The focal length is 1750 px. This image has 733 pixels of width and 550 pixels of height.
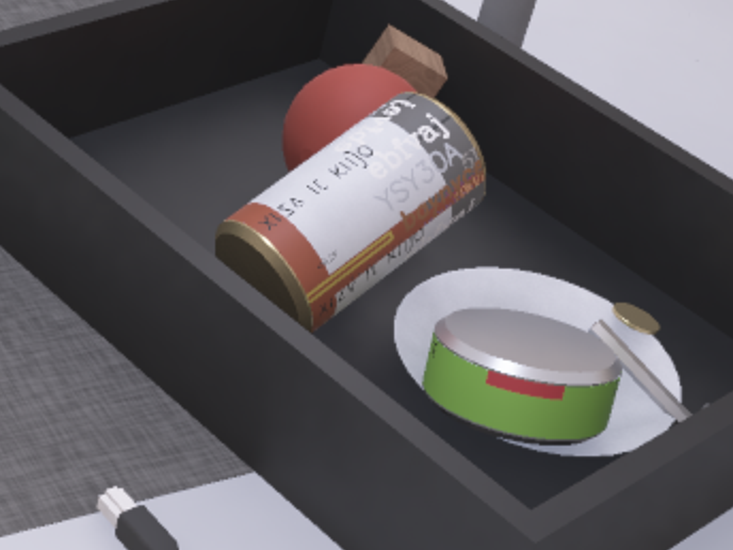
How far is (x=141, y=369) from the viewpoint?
814 millimetres

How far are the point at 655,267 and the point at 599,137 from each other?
7.5 centimetres

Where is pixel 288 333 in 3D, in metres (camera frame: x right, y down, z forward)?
(-0.033, 0.025, 0.739)

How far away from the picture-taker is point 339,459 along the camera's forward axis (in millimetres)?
734

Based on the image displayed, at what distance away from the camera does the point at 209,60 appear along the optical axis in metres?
1.008

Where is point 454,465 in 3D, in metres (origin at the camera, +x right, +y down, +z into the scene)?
(0.035, 0.075, 0.695)

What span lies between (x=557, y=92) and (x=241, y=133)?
0.576 feet

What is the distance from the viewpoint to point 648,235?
957 mm

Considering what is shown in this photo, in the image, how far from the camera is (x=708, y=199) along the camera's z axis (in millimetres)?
924

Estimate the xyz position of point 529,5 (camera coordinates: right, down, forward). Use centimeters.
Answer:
(9.4, -15.8, 105.4)

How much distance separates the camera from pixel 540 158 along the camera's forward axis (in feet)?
3.254

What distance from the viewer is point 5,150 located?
0.838 meters

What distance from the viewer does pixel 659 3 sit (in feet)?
4.138

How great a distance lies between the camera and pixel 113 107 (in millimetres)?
968
